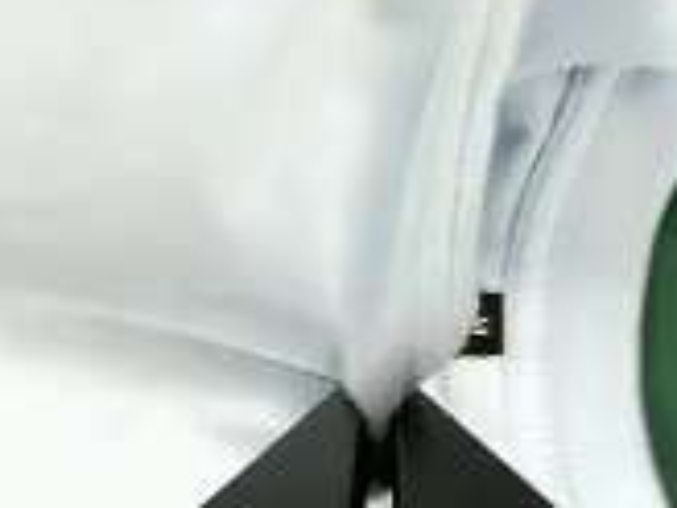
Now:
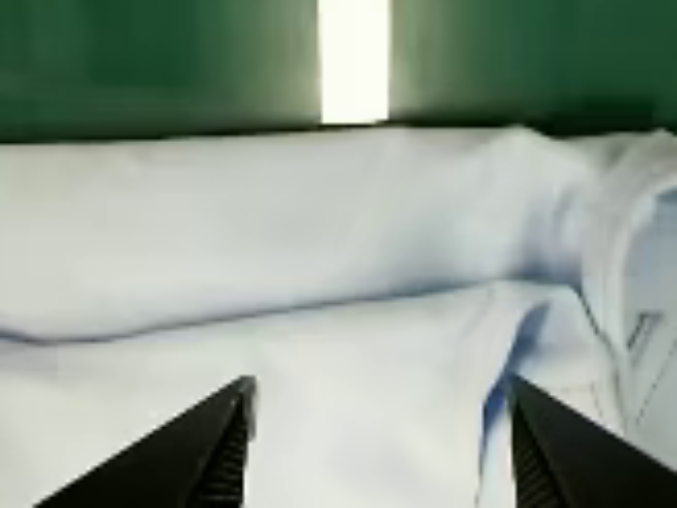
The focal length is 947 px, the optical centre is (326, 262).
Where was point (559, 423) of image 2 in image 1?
on the gripper
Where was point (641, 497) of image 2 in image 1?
on the gripper
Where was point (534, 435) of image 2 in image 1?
on the gripper
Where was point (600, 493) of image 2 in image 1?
on the gripper
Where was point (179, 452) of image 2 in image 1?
on the gripper
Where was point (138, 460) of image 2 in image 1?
on the gripper
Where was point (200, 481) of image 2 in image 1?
on the gripper
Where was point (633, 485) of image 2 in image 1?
on the gripper
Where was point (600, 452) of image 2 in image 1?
on the gripper
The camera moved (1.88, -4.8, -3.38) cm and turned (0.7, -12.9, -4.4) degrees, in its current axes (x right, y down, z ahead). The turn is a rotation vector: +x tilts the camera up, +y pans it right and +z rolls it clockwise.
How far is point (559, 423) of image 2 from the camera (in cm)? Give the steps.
Match in image 1: it moves with the camera, so can't triangulate
Depth: about 14.3 cm
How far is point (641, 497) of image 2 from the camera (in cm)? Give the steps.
Match in image 1: it moves with the camera, so can't triangulate
Depth: about 11.6 cm
